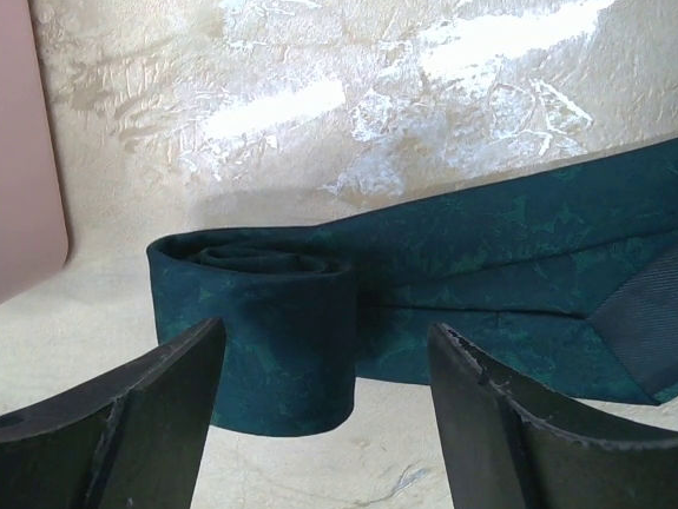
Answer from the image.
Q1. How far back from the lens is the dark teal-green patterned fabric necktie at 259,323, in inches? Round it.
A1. Around 6 inches.

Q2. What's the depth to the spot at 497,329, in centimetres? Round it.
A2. Approximately 19 centimetres.

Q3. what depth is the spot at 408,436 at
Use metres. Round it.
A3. It's about 0.22 metres away.

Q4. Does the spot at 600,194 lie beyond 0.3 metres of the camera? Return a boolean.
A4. false

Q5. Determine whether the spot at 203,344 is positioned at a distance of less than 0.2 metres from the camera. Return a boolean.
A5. true

